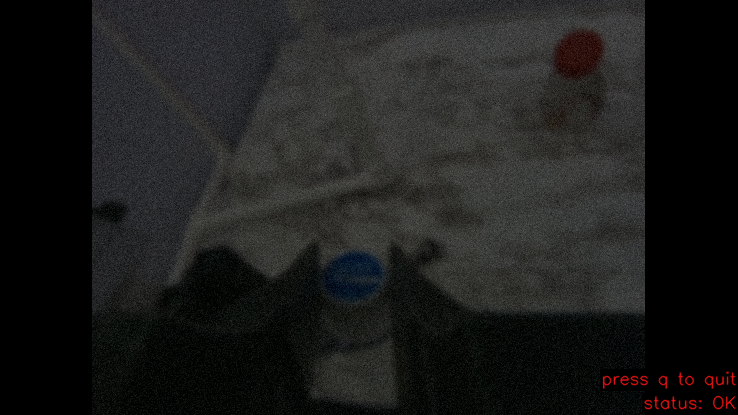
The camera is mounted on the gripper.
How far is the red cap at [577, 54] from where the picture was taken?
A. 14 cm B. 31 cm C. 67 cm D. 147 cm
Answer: B. 31 cm
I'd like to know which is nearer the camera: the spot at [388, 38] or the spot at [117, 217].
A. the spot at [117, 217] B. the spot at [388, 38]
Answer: A. the spot at [117, 217]
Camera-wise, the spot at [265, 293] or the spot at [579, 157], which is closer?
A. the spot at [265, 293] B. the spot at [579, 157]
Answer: A. the spot at [265, 293]
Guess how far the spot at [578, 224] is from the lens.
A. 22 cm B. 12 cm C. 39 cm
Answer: C. 39 cm
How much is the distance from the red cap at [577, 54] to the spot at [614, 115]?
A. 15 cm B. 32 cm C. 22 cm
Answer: A. 15 cm
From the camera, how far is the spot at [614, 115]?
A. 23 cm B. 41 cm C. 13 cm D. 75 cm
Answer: B. 41 cm
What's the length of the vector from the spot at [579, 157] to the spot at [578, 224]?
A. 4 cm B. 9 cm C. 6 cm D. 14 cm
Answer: B. 9 cm
